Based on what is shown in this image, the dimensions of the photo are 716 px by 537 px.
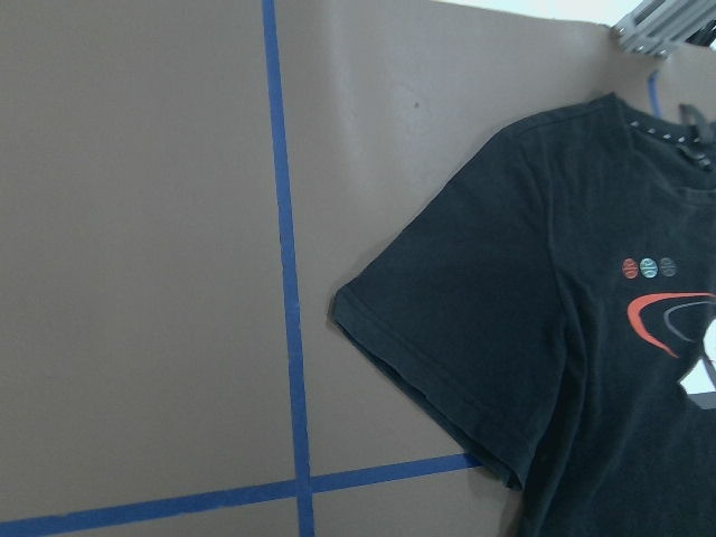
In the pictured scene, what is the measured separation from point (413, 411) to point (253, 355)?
117 mm

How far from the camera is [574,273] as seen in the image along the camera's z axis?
43.3 cm

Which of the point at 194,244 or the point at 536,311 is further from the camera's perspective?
the point at 536,311

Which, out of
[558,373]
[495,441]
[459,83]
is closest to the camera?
[495,441]

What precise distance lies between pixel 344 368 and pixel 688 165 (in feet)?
1.353

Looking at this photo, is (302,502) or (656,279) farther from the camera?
(656,279)

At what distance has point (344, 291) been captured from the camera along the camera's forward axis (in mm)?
366

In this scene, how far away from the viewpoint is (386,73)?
17.16 inches

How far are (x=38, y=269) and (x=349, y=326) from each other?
197 mm

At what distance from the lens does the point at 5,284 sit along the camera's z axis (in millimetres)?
305

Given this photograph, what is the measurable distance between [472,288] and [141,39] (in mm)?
306

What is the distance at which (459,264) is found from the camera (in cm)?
40.5

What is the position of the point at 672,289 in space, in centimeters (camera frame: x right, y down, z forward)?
(28.4, 1.6, 46.8)

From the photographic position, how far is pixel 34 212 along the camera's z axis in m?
0.321

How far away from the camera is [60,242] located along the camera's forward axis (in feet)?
1.052

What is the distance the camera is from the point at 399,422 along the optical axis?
35.7 centimetres

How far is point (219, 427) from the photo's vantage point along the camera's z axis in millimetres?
320

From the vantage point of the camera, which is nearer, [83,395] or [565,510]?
[83,395]

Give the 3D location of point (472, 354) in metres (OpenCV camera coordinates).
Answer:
(0.085, 0.061, 0.387)

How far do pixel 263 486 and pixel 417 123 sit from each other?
29.9 cm

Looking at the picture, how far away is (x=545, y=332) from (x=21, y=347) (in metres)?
0.359

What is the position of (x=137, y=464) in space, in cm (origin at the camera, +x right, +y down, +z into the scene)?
(-12.8, 11.2, 30.1)

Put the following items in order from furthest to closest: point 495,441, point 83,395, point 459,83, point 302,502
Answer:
point 459,83 > point 495,441 > point 302,502 > point 83,395
